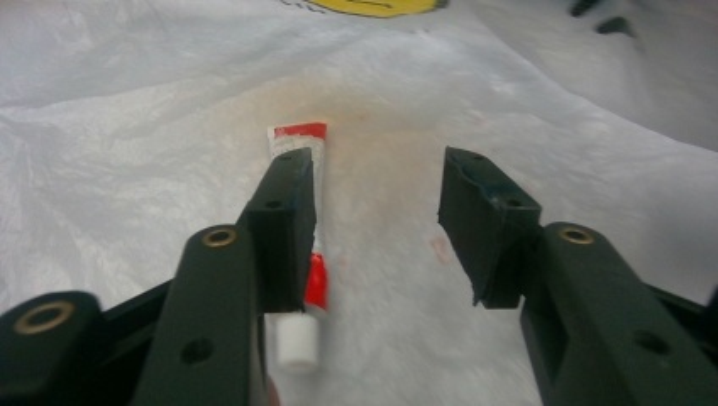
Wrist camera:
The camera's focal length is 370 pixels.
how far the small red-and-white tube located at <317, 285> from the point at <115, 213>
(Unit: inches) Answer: Estimated: 3.8 inches.
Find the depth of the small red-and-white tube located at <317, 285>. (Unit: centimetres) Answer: About 14.0 centimetres from the camera.
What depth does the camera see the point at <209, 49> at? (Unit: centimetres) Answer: About 24.3 centimetres.
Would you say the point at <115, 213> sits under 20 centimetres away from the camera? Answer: yes
